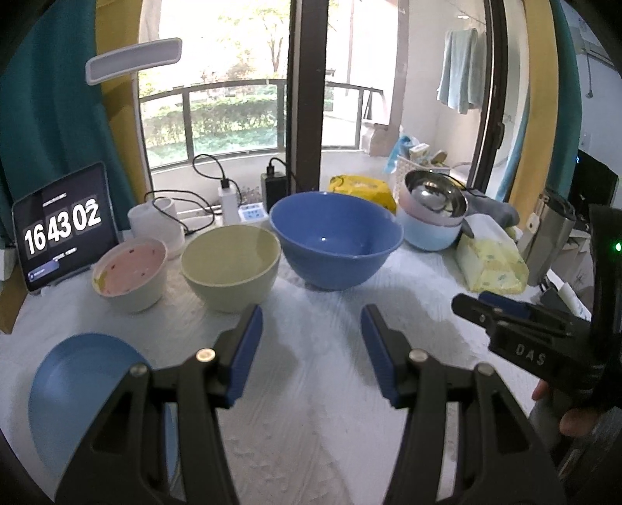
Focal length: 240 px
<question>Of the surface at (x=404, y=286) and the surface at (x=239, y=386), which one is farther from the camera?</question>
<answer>surface at (x=404, y=286)</answer>
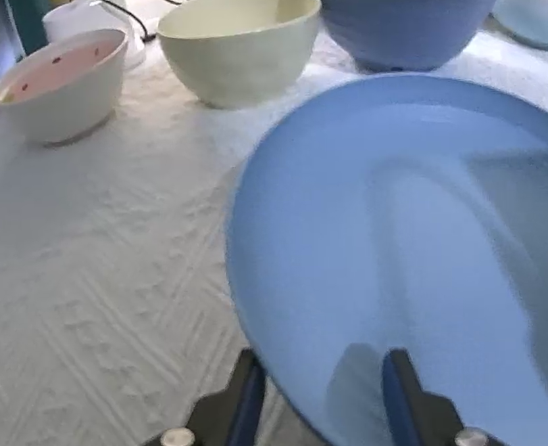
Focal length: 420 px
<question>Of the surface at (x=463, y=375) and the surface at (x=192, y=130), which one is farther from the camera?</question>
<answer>surface at (x=192, y=130)</answer>
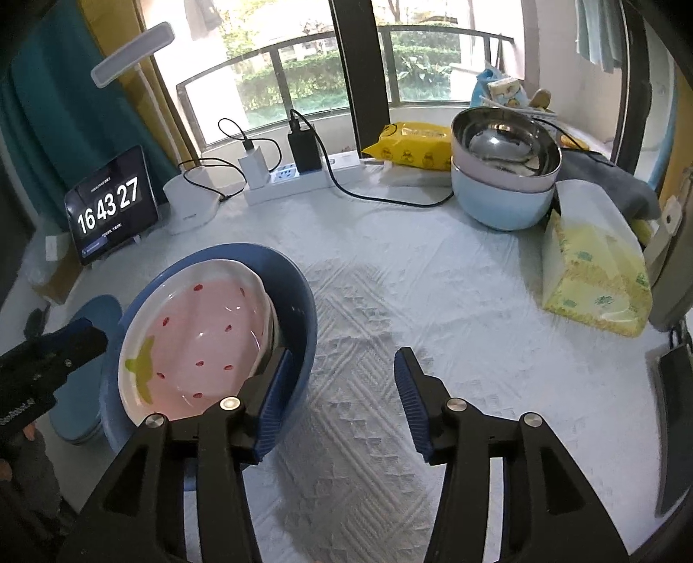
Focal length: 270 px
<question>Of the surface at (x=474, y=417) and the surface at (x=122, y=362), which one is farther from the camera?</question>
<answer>surface at (x=122, y=362)</answer>
